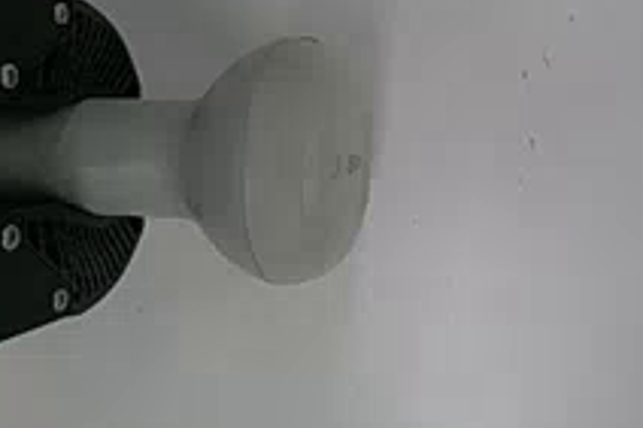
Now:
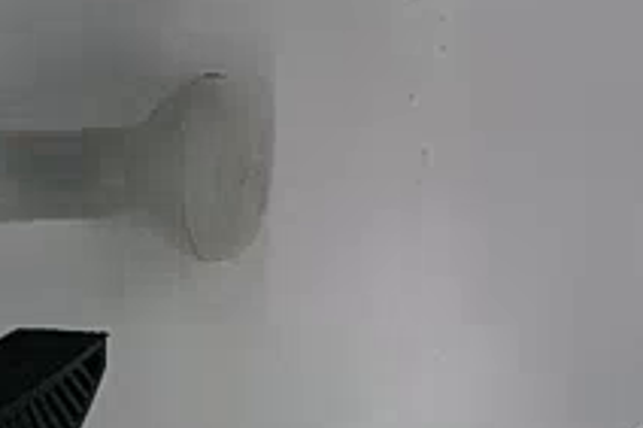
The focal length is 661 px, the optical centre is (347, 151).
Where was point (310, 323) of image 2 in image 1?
[379, 329]
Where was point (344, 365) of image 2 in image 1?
[411, 381]
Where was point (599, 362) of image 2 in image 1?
out of view
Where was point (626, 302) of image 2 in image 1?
out of view
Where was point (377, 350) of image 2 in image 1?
[452, 368]
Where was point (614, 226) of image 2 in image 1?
out of view
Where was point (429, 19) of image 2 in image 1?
out of view
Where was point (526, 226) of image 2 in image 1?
out of view
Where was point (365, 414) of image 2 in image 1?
out of view
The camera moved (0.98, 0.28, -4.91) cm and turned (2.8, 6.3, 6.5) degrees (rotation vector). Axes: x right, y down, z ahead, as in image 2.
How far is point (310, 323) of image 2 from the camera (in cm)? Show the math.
Match in image 1: (379, 329)
Lens distortion: small
With the camera's turn undone = (379, 329) rotated by (-2.8, -6.3, -6.5) degrees = (328, 363)
Disparity in y = 363 − 323 = 40 px
Pixels from centre = 363 − 151 = 212 px
Depth = (focal length × move down − pixels from centre × move ahead) / disparity = (661 × 0.28 − 212 × (-4.91)) / 40 = (185.08 − (-1040.92)) / 40 = 1226 / 40 = 30.6 cm
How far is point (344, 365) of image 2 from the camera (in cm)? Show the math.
Match in image 1: (411, 381)
Lens distortion: small
With the camera's turn undone = (411, 381) rotated by (-2.8, -6.3, -6.5) degrees = (366, 411)
Disparity in y = 411 − 365 = 46 px
Pixels from centre = 411 − 151 = 260 px
Depth = (focal length × move down − pixels from centre × move ahead) / disparity = (661 × 0.28 − 260 × (-4.91)) / 46 = (185.08 − (-1276.6)) / 46 = 1461.68 / 46 = 31.8 cm
